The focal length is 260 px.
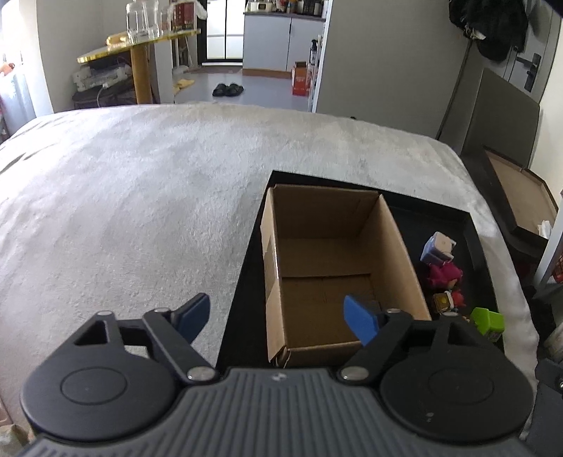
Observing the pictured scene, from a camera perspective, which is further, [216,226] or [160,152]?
[160,152]

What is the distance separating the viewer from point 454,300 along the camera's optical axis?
0.295 m

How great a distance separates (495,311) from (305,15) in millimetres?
2606

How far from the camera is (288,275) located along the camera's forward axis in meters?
0.319

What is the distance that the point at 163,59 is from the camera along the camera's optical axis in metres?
1.303

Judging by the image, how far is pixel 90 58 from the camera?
564 mm

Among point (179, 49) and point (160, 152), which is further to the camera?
point (179, 49)

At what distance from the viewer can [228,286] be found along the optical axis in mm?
314

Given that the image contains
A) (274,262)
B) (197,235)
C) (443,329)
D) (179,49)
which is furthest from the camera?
(179,49)

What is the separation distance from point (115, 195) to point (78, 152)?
11.39 inches

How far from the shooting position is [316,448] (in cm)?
3.6

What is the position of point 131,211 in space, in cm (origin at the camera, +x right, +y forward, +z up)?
(-24.4, 38.6, 3.9)

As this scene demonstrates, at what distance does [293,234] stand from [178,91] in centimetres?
216.3

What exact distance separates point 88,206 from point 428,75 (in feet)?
5.650

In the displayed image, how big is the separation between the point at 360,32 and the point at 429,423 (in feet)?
5.274

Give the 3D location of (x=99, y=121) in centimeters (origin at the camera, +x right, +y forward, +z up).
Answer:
(-57.2, 64.1, 36.4)

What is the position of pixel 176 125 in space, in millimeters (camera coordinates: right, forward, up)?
(-267, 610, 288)

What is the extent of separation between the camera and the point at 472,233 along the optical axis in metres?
0.380

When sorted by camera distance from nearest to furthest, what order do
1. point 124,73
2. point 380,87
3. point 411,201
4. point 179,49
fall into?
point 411,201 → point 124,73 → point 380,87 → point 179,49

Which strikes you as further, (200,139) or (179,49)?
(179,49)

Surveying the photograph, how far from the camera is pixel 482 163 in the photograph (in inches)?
22.99

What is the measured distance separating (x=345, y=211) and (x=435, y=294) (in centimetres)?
17.1

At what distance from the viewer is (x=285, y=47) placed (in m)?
2.035
